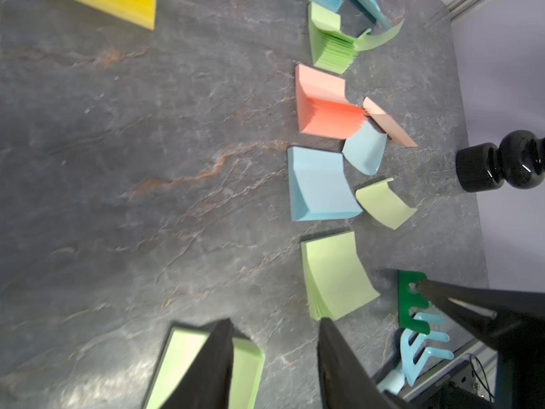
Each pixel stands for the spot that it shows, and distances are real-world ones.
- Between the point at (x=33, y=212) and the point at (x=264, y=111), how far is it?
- 202 millimetres
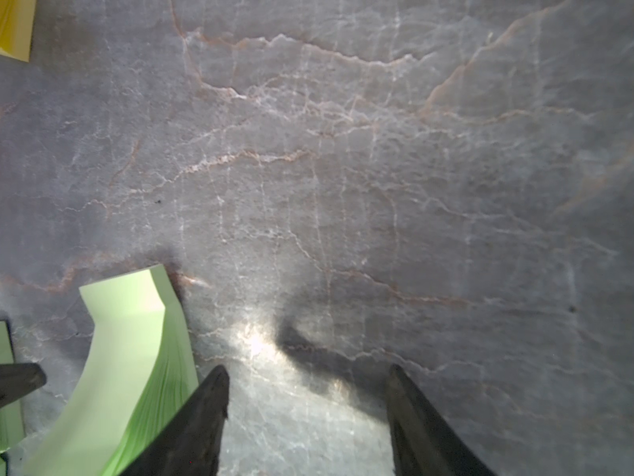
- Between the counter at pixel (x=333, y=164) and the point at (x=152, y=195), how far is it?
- 91 millimetres
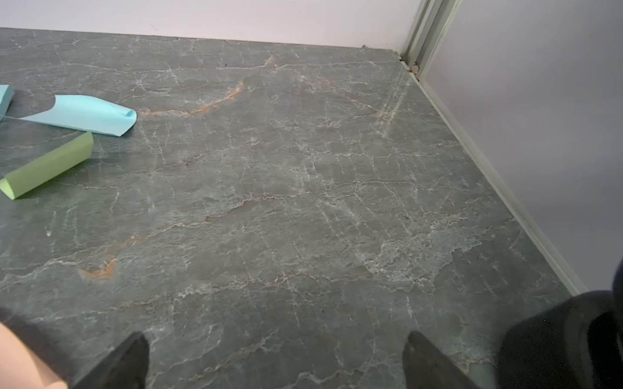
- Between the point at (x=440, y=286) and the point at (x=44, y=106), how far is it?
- 353 millimetres
